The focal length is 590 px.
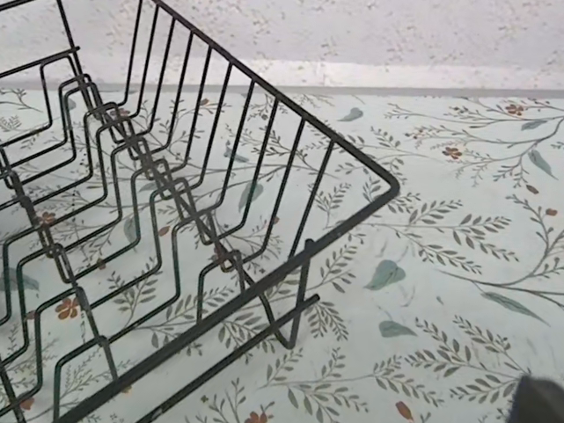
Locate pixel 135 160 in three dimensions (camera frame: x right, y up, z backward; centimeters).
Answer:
(-12.7, 4.3, -49.7)

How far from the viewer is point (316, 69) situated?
1.976 feet

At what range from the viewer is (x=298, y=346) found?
0.401 meters

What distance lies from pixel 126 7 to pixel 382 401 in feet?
1.303

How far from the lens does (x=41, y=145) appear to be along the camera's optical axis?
509 millimetres

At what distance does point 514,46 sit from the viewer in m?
0.599

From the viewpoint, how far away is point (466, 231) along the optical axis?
47.1 centimetres

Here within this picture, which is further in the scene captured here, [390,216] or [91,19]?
[91,19]

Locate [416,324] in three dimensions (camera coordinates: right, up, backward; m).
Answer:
(0.085, -0.063, -0.416)

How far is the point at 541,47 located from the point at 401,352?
359mm

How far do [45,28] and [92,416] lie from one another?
37.1 centimetres

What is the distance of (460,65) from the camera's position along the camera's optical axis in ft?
2.003

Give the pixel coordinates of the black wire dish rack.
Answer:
(255, 90)

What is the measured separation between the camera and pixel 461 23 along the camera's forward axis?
1.898 ft

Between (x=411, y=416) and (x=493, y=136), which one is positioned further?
(x=493, y=136)

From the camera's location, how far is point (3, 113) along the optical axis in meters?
0.534

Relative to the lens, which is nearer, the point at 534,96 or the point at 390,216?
the point at 390,216

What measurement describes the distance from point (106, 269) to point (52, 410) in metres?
0.095
